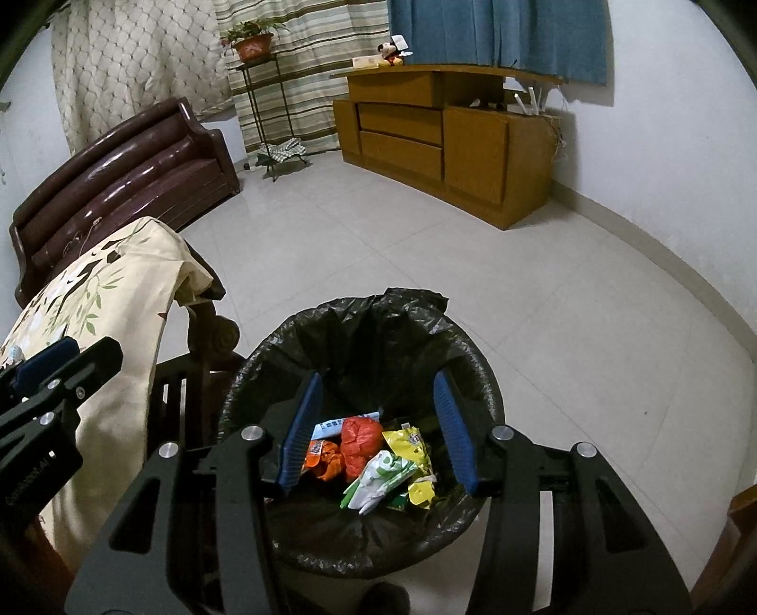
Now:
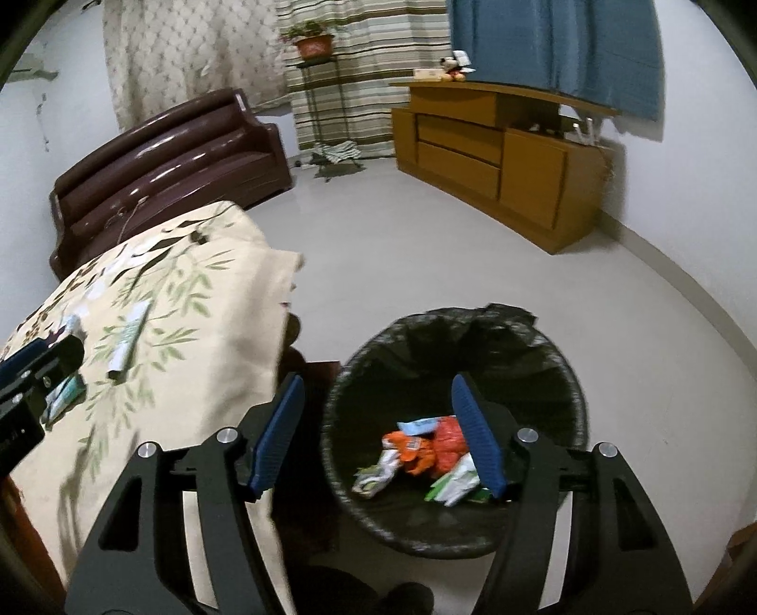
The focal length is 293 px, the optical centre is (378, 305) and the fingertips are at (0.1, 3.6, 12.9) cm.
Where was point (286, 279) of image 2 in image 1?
[165, 290]
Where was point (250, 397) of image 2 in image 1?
[123, 407]
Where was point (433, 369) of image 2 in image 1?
[334, 367]
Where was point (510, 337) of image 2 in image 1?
[408, 325]
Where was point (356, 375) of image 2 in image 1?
[248, 379]
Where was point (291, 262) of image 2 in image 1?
[171, 272]
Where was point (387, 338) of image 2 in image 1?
[278, 338]
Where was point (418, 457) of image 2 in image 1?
[323, 462]
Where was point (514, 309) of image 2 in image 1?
[420, 292]
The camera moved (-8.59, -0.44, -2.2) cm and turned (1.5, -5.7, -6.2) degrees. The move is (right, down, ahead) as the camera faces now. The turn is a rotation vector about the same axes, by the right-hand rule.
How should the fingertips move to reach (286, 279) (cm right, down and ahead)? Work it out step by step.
Match in image 1: (165, 290)
Lens distortion: too large to triangulate
Depth ≈ 25.4 cm
Right of the camera ≈ -8.3 cm
Down from the camera ≈ -2.3 cm
From the fingertips = (right, down, depth) - fingertips = (-8.3, -2.3, 25.4) - (0.1, 3.6, 12.9) = (-8.4, -5.9, 12.5) cm
Between the fingers? no
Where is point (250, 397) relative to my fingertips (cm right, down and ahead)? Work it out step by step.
Match in image 1: (123, 407)
Lens distortion: too large to triangulate
Depth ≈ 17.1 cm
Right of the camera ≈ -8.3 cm
Down from the camera ≈ 6.0 cm
From the fingertips = (right, down, depth) - fingertips = (-8.3, 6.0, 17.1) - (0.1, 3.6, 12.9) = (-8.4, 2.4, 4.2) cm
Between the fingers? no
